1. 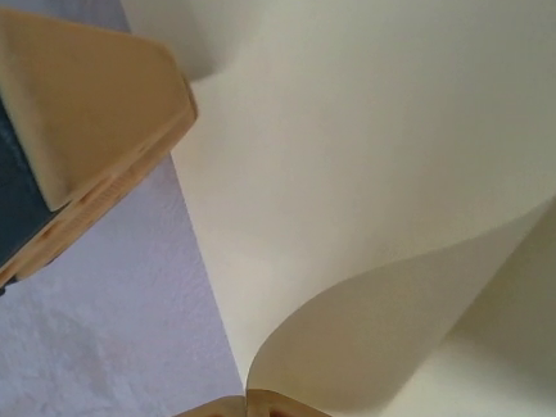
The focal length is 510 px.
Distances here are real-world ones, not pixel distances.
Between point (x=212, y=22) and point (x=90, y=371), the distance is 17.8 centimetres.
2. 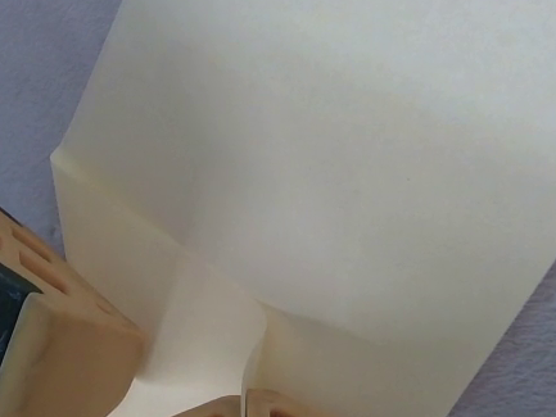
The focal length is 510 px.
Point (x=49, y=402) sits 7.1 centimetres from the camera.
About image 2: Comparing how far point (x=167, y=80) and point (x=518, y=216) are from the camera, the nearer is point (x=518, y=216).
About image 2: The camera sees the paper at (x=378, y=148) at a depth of 8.7 centimetres.
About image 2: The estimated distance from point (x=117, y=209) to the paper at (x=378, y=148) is 5.8 centimetres.
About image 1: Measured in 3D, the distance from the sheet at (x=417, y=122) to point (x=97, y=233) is 12.7 centimetres.
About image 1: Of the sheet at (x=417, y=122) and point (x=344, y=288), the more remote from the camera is point (x=344, y=288).
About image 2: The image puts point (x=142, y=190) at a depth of 10.7 centimetres.
